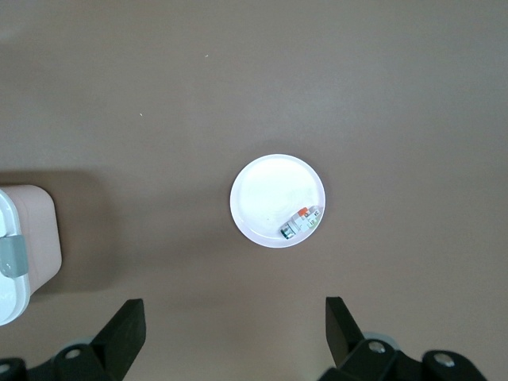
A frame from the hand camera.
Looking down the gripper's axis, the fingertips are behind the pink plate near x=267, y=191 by 45 cm.
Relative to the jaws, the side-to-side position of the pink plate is 4 cm right.
